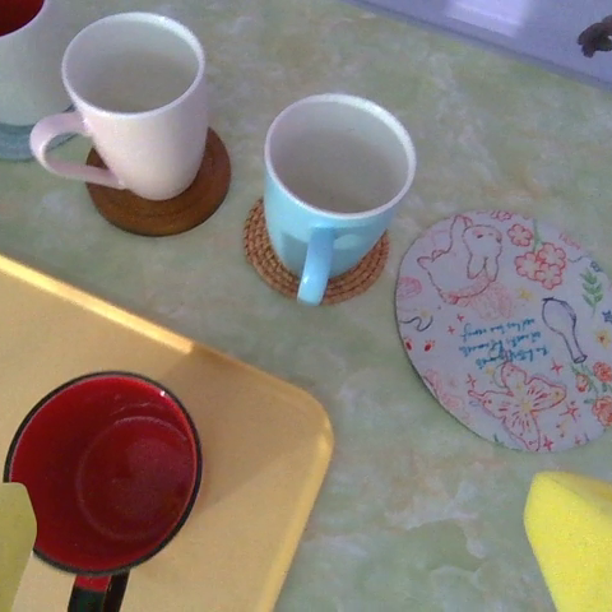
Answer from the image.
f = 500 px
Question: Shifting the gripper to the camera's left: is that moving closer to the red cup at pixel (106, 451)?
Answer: yes

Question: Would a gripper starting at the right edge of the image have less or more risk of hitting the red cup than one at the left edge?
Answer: less

